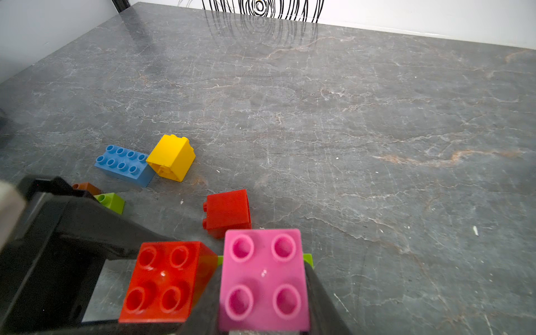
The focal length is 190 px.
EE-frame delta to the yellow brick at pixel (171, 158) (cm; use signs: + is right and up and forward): [-10.3, 0.3, 12.7]
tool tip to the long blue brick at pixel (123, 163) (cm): 21.3
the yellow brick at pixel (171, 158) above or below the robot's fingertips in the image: above
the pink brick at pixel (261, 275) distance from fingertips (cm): 2.9
